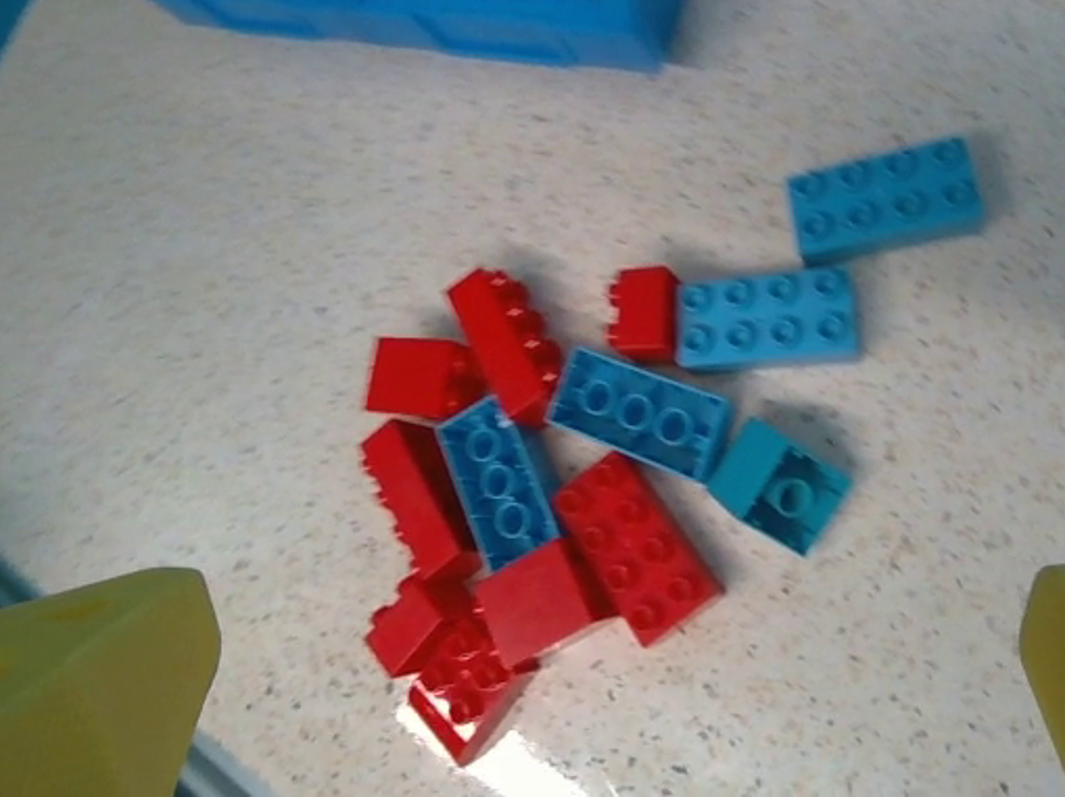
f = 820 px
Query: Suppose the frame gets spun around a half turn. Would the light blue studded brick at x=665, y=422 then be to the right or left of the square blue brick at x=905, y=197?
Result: right
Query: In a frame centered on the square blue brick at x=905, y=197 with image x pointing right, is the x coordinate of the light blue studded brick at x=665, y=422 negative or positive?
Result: negative
